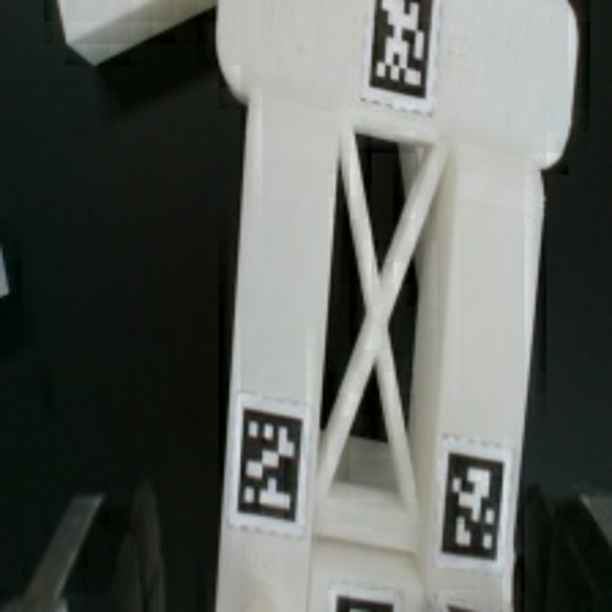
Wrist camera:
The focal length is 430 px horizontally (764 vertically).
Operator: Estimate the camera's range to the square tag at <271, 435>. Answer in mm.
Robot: 144
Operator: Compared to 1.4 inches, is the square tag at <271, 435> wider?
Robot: Nope
